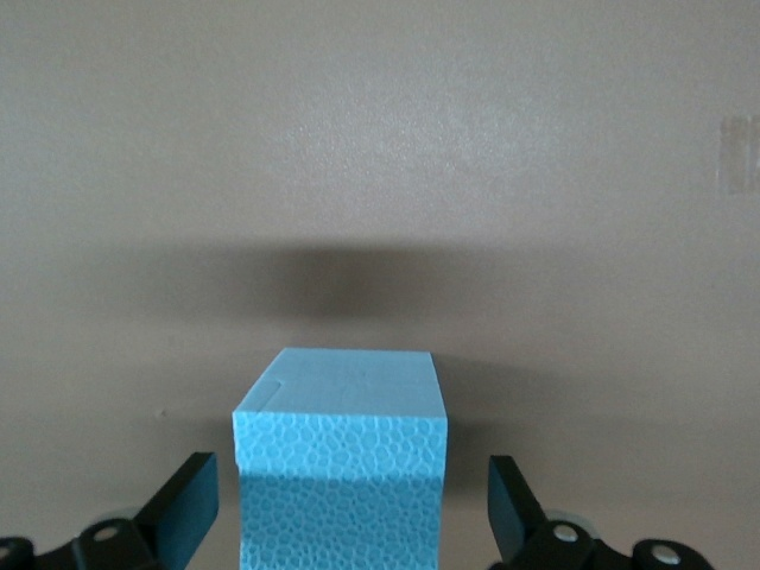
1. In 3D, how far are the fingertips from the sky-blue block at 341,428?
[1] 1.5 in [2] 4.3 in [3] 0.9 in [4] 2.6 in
[1] 1.5 in
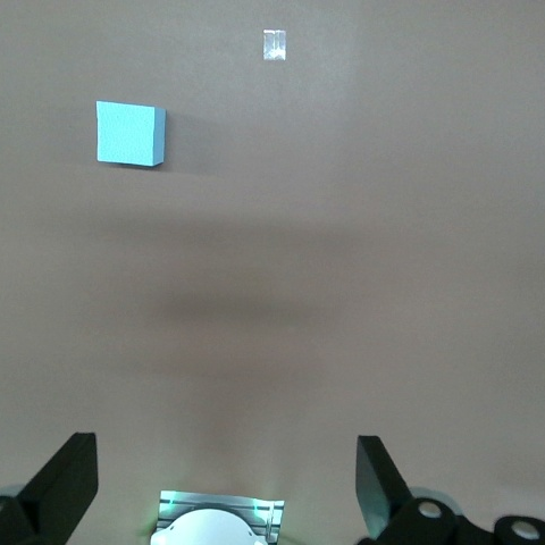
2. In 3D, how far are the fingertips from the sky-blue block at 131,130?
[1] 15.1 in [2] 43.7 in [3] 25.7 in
[1] 15.1 in
